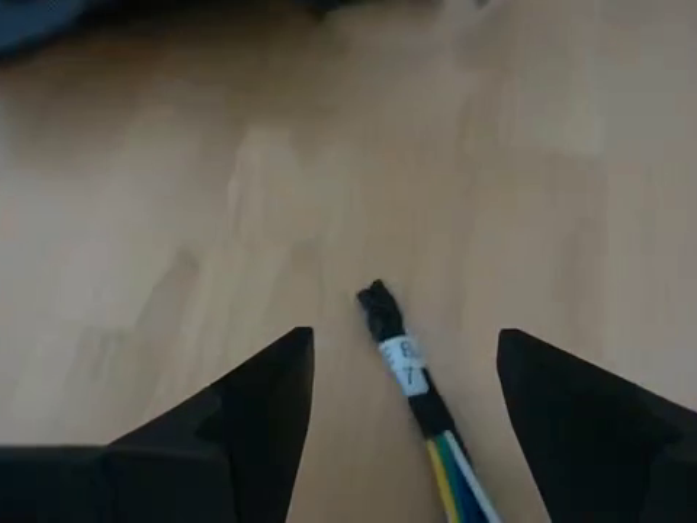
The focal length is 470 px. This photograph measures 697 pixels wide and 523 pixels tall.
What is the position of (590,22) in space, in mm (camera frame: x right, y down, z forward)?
(97, -95, 184)

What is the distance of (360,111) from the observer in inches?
6.79

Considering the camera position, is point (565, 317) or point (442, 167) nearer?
point (565, 317)

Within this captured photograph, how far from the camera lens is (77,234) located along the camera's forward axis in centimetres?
15.9

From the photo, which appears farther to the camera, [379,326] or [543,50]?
[543,50]

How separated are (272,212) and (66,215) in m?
0.071

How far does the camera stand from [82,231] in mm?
160

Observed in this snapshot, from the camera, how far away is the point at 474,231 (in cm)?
15.1

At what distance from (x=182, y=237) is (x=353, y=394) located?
7.6 centimetres

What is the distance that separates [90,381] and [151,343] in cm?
2.0

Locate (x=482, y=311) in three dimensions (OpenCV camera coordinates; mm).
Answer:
(41, 15, 140)

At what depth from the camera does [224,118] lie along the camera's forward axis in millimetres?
175

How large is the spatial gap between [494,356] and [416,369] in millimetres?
24

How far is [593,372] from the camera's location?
80 mm

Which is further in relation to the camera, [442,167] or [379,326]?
[442,167]

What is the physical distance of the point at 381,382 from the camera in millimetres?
134

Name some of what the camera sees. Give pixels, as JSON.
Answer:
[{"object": "cables", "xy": [423, 414]}]

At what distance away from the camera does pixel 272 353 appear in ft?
0.290
